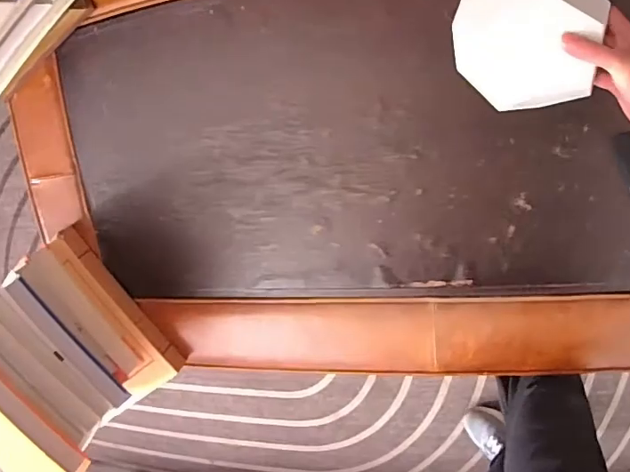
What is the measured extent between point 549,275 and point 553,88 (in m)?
0.310

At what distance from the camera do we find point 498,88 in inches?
20.64

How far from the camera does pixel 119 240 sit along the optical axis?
88.3cm

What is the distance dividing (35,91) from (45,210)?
21.3cm

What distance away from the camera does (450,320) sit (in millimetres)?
767

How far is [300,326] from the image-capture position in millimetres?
846

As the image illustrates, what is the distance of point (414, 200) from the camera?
0.722 meters

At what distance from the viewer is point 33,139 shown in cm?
84.6

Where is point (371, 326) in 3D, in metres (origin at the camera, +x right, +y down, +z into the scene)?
(0.084, 0.134, 0.802)

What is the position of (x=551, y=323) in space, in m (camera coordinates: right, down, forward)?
(0.340, 0.126, 0.733)

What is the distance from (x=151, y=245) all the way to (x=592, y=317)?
692 millimetres

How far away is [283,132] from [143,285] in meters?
0.365

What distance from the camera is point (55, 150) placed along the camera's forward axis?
2.769ft

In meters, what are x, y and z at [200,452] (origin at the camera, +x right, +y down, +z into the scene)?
(-0.397, 0.718, 1.712)

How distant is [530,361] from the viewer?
0.779 m

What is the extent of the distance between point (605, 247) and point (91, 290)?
0.799 metres

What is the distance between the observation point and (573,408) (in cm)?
72.1
